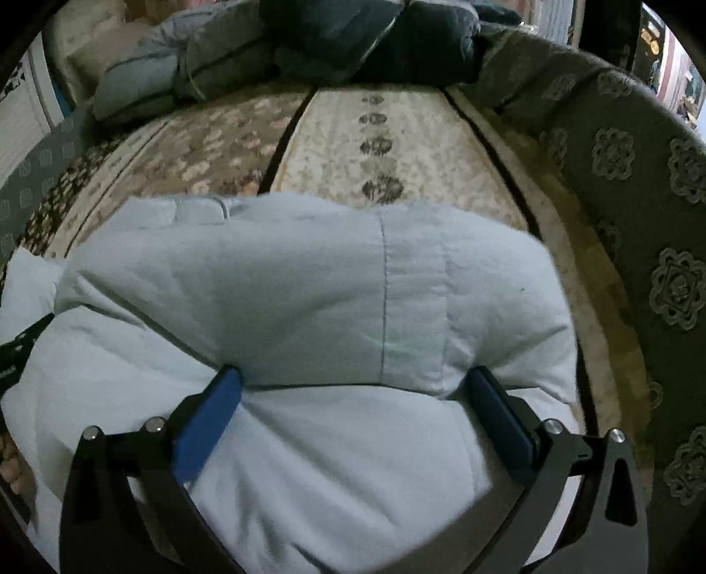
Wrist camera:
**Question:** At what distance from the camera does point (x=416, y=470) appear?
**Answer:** roughly 7.8 centimetres

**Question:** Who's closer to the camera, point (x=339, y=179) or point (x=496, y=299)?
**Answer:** point (x=496, y=299)

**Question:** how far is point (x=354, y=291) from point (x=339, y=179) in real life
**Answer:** roughly 23.6 centimetres

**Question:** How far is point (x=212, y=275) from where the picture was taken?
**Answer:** roughly 10.1 centimetres

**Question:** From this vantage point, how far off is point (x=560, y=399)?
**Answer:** roughly 9.0 centimetres

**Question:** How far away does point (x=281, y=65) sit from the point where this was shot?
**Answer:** roughly 49.3 centimetres

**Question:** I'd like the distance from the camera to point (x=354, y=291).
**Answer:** roughly 10.1 centimetres

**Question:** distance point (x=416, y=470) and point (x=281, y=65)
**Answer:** roughly 77.4 centimetres

